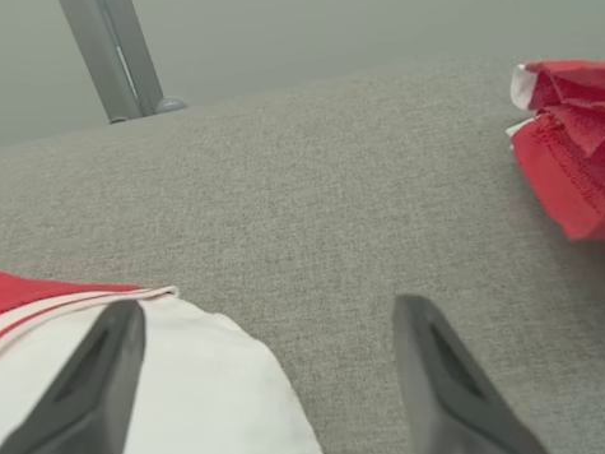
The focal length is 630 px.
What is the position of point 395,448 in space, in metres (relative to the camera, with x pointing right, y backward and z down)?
(0.025, -0.173, 0.061)

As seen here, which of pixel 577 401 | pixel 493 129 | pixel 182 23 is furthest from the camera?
pixel 182 23

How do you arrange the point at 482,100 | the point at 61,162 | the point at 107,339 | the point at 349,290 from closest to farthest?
1. the point at 107,339
2. the point at 349,290
3. the point at 482,100
4. the point at 61,162

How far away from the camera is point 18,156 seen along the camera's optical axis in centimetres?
39.1

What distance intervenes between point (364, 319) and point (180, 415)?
76 millimetres

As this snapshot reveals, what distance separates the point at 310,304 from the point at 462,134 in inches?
4.94

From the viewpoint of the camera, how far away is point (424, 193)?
0.868ft

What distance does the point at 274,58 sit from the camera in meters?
0.718

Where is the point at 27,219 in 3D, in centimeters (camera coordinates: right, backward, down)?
(-13.7, -30.4, -0.4)

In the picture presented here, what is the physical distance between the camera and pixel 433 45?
71.4cm

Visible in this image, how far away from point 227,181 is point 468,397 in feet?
0.741

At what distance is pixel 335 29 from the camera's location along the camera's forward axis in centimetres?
70.2

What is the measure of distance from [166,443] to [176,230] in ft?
0.426

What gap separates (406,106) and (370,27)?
1.292ft

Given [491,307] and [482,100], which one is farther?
[482,100]

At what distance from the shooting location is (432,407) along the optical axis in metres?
0.086

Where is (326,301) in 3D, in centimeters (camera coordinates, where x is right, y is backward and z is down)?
(0.8, -22.2, 2.6)

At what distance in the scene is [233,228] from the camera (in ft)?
0.873

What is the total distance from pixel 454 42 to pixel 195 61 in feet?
0.935

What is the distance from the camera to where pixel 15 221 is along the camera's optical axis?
0.306m

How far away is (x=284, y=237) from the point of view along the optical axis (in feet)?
0.834

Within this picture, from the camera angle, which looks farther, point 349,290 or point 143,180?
point 143,180

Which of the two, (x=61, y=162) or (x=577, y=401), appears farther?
(x=61, y=162)
